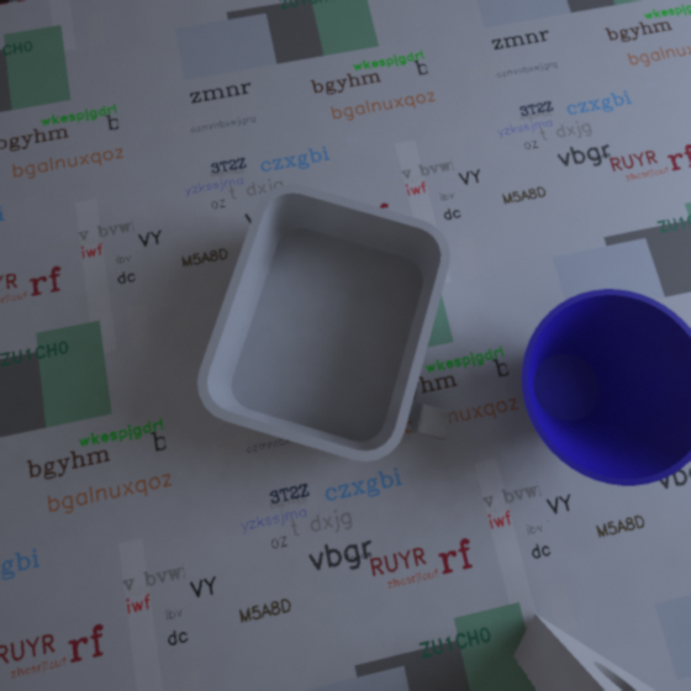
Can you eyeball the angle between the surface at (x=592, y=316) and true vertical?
29 deg
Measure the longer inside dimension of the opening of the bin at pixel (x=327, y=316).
154 millimeters
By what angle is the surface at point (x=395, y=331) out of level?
0 deg
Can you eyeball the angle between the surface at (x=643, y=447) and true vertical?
29 deg
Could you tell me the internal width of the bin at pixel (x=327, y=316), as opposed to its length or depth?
125 millimeters
